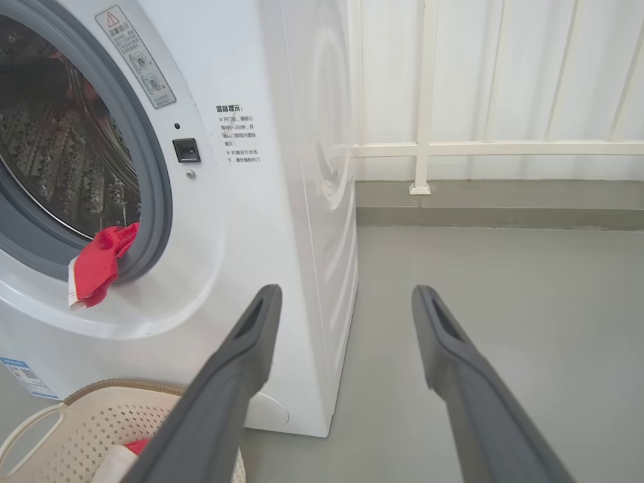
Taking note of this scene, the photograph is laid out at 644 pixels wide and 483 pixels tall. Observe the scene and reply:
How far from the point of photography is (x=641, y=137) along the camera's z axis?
3.069ft

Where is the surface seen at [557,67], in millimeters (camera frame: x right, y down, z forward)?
(675, -500, 885)

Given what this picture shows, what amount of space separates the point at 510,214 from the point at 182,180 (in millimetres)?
939

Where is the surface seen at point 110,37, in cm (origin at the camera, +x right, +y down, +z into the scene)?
(-17.2, -16.6, 26.3)

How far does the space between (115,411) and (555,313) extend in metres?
0.828

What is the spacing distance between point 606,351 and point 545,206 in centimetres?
49.1

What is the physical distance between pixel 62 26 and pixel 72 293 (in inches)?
10.69

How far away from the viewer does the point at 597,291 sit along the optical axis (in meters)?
0.693

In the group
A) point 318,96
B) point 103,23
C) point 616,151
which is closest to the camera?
point 103,23

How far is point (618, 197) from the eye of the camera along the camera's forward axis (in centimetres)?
92.5

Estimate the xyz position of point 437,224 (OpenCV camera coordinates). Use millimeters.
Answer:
(365, -53, 1016)

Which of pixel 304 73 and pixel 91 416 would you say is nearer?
pixel 304 73

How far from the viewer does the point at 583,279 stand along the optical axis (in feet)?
2.396

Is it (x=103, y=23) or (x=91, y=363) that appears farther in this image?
(x=91, y=363)

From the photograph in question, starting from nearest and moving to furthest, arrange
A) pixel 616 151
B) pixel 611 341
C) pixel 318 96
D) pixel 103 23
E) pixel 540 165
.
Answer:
1. pixel 103 23
2. pixel 318 96
3. pixel 611 341
4. pixel 616 151
5. pixel 540 165

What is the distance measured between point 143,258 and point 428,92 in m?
0.863

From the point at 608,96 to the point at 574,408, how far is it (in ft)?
3.015

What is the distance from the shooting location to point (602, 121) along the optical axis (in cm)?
93.3

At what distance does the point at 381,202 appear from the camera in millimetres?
1053

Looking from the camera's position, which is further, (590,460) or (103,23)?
(590,460)

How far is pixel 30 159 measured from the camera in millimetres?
506

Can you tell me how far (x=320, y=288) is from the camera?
1.328 ft

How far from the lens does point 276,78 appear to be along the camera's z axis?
249 mm
